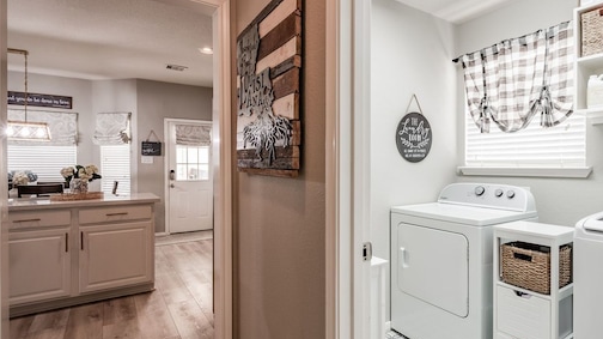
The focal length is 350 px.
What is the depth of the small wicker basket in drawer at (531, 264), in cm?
186.3
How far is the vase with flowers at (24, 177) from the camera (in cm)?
327.8
